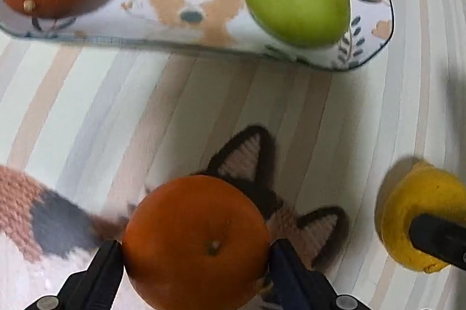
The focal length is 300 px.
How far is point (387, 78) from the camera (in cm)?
18.0
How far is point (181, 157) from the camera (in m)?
0.158
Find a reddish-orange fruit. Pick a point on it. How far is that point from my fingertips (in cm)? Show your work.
Where the fingertips would meet: pixel (194, 243), depth ≈ 13.1 cm
Reddish-orange fruit: pixel (196, 239), depth ≈ 10.5 cm
Ahead = object depth - fingertip depth = 10.5 - 13.1 = -2.6 cm
Right of the fingertips ≈ 0.1 cm
Down from the fingertips ≈ -0.8 cm
Straight-line distance = √(ahead² + right² + down²) = √((-2.6)² + 0.1² + (-0.8)²) = 2.7 cm
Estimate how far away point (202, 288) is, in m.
0.103
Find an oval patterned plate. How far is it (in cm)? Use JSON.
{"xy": [136, 6], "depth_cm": 15.6}
